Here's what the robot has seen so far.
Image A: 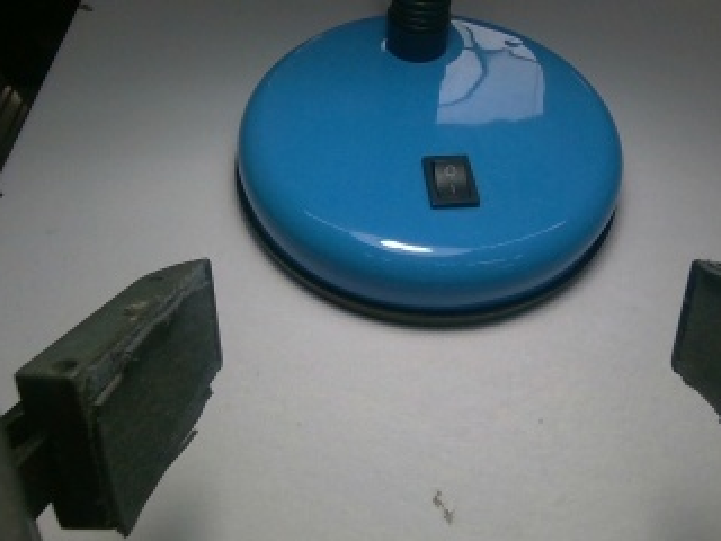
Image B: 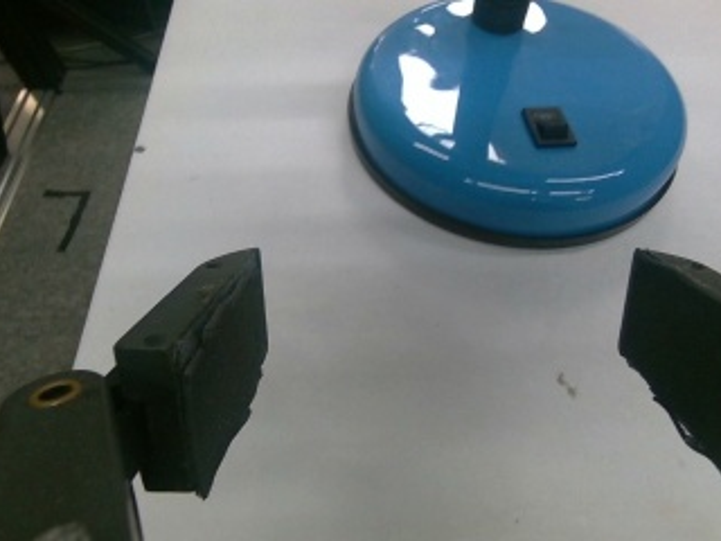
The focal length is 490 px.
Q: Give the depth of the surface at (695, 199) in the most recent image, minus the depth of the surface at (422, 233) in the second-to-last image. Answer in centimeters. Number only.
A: 4.7
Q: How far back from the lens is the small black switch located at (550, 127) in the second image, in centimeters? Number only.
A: 17.3
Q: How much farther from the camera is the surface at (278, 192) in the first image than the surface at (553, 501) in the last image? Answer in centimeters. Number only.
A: 2.6
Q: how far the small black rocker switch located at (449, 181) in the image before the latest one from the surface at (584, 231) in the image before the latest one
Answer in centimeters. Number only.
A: 4.4
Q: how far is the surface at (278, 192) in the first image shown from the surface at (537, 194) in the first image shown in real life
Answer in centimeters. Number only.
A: 8.1
